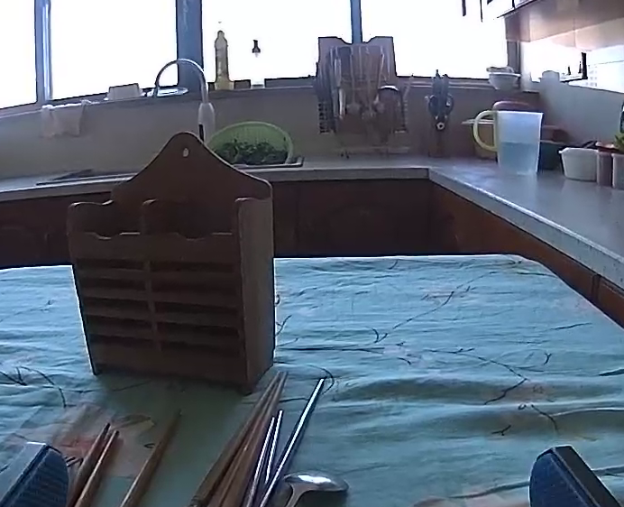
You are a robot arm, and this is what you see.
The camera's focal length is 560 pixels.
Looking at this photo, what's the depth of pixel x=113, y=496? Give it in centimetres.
About 23.9 centimetres.
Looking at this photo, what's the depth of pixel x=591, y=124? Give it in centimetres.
About 154.6 centimetres.
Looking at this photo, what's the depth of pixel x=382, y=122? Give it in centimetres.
About 183.2 centimetres.
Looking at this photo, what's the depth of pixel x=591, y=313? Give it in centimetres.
About 45.8 centimetres.
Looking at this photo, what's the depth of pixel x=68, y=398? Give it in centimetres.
About 33.4 centimetres.
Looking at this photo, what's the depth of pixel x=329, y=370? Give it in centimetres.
About 37.4 centimetres.
